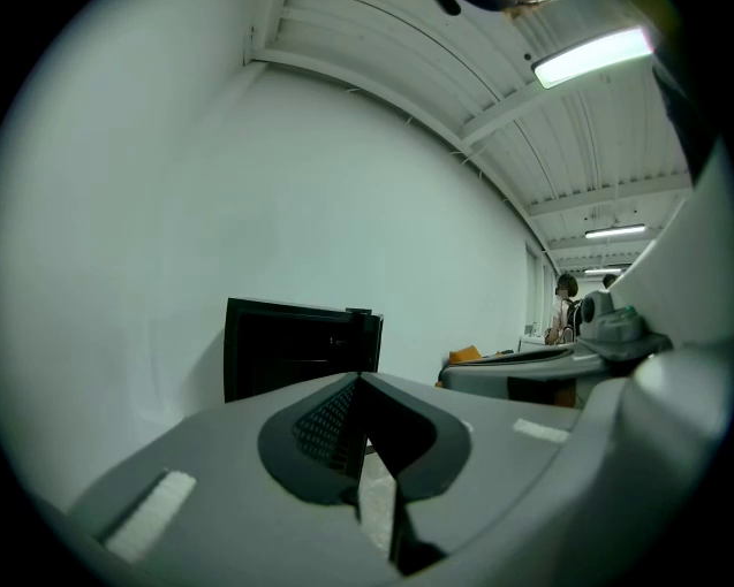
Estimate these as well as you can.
How much distance separates the camera from the point at x=509, y=200? Use m.
approx. 1.885 m
What is the distance between the camera and the point at x=436, y=184? Use m.
approx. 1.259 m
Would you say the point at x=293, y=191 lies more than 0.34 m from where the camera is?
yes
How far away does the point at x=417, y=261 sit from the point where this was shot? Use m.
approx. 1.129 m
Which is nearer to the camera, would you say: the point at x=364, y=314 or the point at x=224, y=246?
the point at x=364, y=314
For the log: distance between the point at x=364, y=314 and the point at x=470, y=249? Use m.
approx. 1.433 m
Tell me the distance from the viewpoint to the point at x=470, y=249. Use m.
approx. 1.441 m
